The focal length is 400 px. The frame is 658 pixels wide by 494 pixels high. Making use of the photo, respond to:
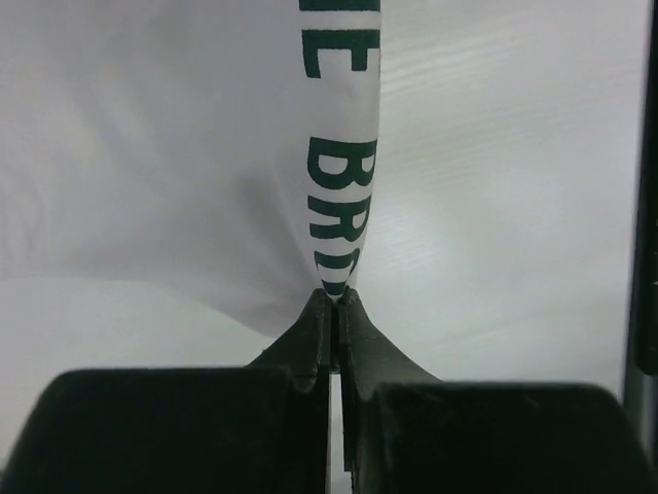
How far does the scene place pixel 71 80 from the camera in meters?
0.183

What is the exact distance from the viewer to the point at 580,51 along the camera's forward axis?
19.5 centimetres

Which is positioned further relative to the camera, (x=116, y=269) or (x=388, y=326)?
(x=388, y=326)

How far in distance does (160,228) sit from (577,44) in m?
0.232

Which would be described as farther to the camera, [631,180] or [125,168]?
[631,180]

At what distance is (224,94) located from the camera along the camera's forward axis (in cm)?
19.1

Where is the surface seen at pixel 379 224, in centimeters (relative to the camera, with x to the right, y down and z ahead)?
(2.6, -1.3, 22.8)

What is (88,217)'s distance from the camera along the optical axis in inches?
8.37

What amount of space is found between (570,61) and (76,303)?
0.986 feet

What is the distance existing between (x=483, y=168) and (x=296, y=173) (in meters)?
0.102

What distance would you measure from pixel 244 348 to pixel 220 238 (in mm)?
79

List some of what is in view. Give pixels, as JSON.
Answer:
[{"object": "green-lettered cloth", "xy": [339, 154]}]

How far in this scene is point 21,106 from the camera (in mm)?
186

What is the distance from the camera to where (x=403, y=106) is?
0.200m

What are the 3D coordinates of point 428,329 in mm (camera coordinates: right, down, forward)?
(62, 54, 264)

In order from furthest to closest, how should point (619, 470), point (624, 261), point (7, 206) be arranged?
point (624, 261) → point (7, 206) → point (619, 470)

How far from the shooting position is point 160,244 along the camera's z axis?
0.223 meters

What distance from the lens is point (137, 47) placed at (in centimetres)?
18.1
